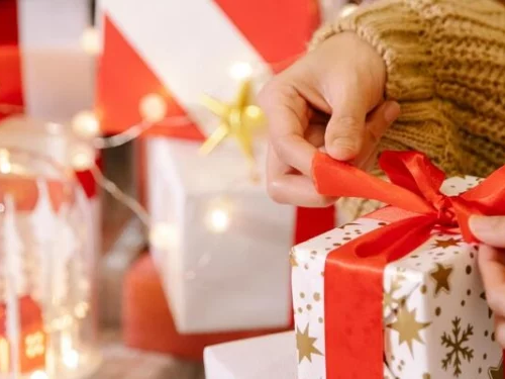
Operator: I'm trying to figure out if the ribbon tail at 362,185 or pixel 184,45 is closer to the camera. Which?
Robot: The ribbon tail at 362,185
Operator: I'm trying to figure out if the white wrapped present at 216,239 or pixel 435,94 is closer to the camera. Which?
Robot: Pixel 435,94
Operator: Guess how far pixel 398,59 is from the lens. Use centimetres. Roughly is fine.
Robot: ~78 centimetres
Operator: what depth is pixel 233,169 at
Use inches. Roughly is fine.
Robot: ~47 inches
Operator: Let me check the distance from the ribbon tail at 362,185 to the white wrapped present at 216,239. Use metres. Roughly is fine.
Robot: ~0.47 metres
